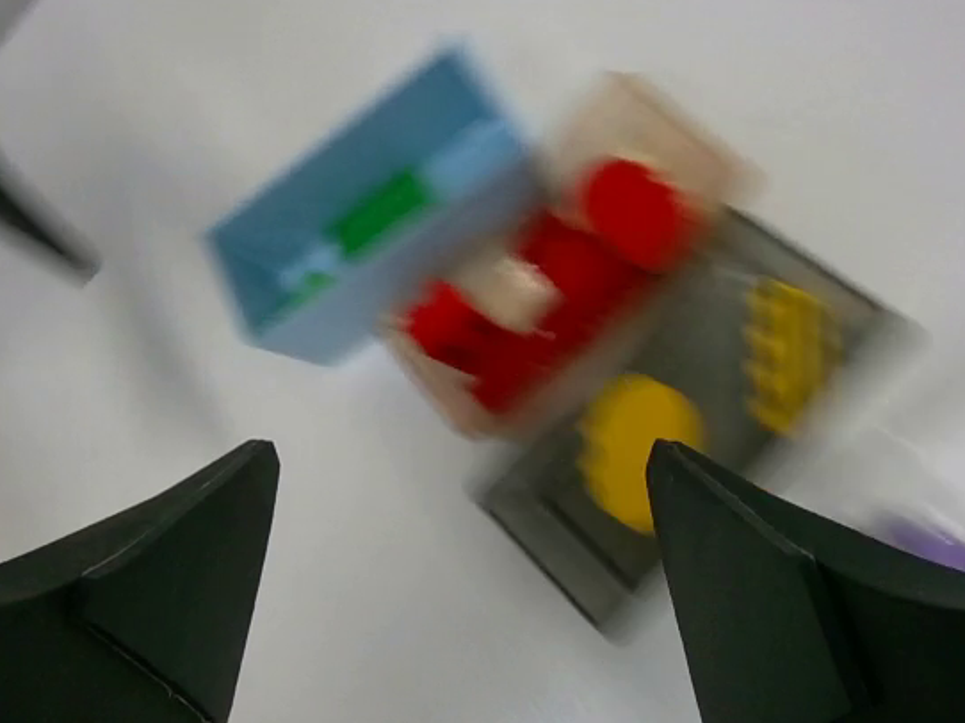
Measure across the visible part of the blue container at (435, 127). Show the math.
Physical span ≈ 17.9 cm
Edge pixels: (243, 319), (505, 117)
Apparent span = √((505 − 243)² + (319 − 117)²) = 331 px
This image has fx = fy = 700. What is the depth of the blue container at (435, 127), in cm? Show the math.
Depth = focal length × physical span ÷ apparent span = 700 × 17.9 ÷ 331 = 37.9 cm
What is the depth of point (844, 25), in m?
0.333
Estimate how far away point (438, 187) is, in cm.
39.4
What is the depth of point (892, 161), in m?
0.314
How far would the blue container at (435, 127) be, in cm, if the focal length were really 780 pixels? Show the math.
Depth = focal length × physical span ÷ apparent span = 780 × 17.9 ÷ 331 = 42.2 cm
